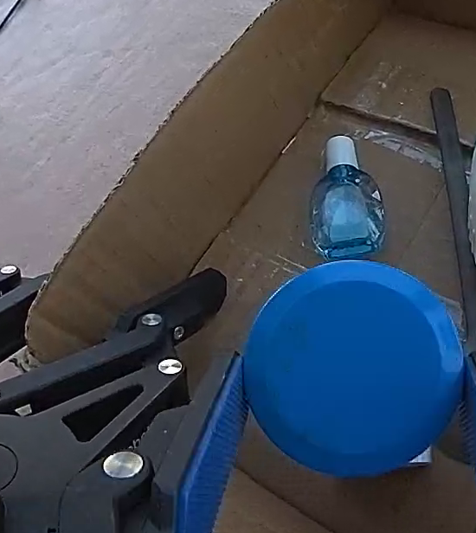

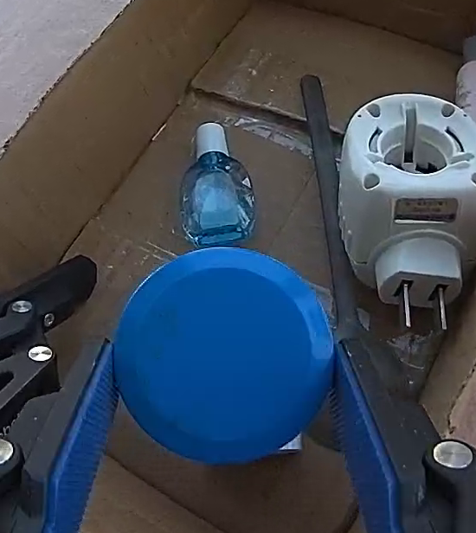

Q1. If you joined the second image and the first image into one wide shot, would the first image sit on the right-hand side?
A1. No

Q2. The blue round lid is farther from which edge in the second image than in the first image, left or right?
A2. Right

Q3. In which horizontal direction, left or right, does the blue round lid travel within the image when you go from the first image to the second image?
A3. Left

